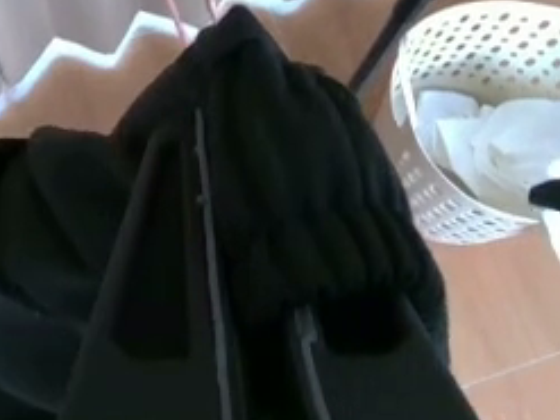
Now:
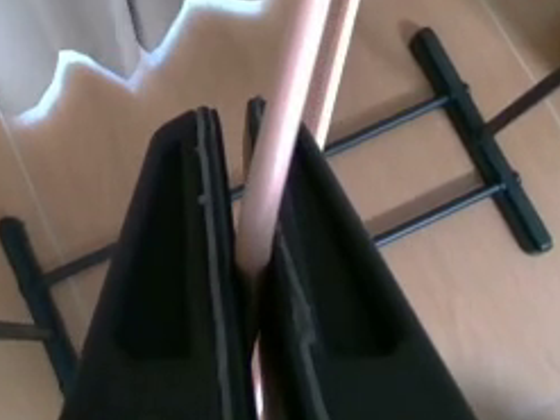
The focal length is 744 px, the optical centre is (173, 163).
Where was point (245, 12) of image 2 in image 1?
[100, 64]
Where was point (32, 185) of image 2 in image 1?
out of view
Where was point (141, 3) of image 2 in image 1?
out of view
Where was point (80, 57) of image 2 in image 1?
out of view
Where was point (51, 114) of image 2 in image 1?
out of view
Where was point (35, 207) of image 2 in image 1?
out of view
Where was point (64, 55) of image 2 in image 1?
out of view
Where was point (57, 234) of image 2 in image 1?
out of view
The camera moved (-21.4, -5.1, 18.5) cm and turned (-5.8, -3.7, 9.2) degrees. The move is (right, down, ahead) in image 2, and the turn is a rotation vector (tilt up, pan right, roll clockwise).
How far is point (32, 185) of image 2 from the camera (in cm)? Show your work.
Same point in image 1: out of view, so can't triangulate
Estimated depth ≈ 124.8 cm
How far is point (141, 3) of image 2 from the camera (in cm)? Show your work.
Same point in image 1: out of view, so can't triangulate
Estimated depth ≈ 108.6 cm
